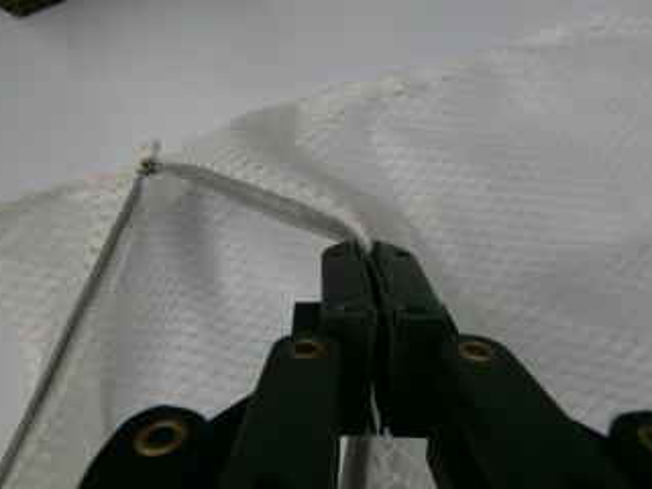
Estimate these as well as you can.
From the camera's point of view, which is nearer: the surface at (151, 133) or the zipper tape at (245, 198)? The zipper tape at (245, 198)
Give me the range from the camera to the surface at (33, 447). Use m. 0.170 m
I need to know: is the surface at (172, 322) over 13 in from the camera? No
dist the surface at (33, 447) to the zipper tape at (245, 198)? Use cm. 12.8 cm
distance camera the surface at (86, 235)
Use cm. 19.6 cm
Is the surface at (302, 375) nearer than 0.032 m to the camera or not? No
